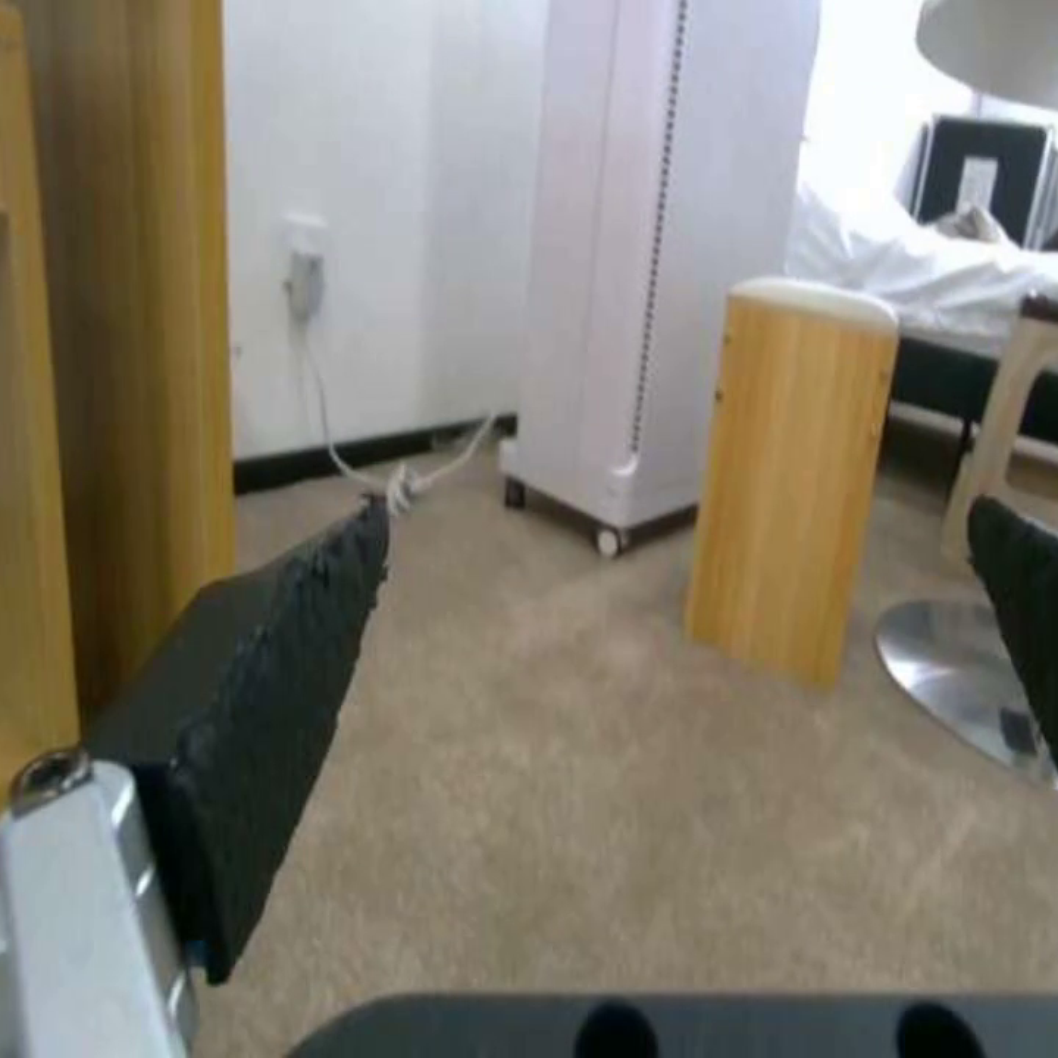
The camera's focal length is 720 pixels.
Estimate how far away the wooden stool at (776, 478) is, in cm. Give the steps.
Real size: about 22.7 cm
Opposite edges: (709, 467), (872, 494)
Size in pixels = sqrt((872 - 709)^2 + (494 - 467)^2) = 165 px
Distance from the camera = focal length * real size / size in pixels = 720 * 22.7 / 165 = 99.1 cm
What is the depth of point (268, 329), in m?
1.32
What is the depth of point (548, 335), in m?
1.35
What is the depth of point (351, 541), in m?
0.11
